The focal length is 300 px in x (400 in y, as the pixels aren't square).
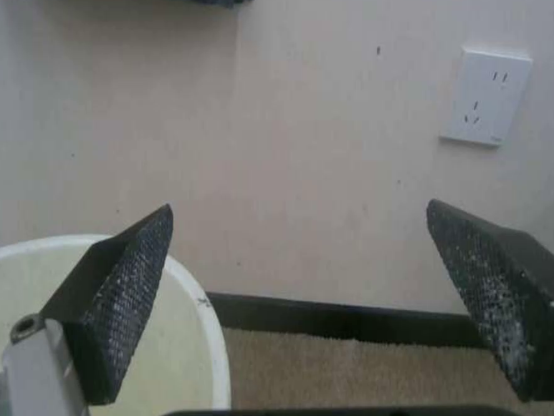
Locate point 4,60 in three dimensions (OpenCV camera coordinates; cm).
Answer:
(-36.5, -14.8, 39.2)

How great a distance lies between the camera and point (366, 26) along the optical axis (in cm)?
37.3

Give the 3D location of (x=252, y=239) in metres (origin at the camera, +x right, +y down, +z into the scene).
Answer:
(-0.042, 0.039, 0.496)

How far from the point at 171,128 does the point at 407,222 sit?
375 mm

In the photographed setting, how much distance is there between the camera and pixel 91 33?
0.38 m

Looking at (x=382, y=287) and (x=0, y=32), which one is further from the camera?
(x=382, y=287)

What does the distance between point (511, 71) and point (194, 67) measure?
0.41m

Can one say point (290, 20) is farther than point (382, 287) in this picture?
No

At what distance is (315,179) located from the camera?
454mm

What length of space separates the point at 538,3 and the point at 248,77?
0.36m

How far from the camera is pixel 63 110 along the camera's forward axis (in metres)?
0.42

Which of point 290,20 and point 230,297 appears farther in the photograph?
point 230,297

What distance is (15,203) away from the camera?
1.562ft

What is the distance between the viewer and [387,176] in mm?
449

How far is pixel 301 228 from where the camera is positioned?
1.595 ft

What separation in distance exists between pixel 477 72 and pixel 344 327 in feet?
1.17

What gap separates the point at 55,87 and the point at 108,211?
0.499 ft

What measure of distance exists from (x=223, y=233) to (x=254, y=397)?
7.60 inches

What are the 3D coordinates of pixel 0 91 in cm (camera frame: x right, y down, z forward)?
(-38.4, -12.1, 40.8)

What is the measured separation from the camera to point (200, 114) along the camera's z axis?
420 millimetres

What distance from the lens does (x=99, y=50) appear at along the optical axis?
1.271ft
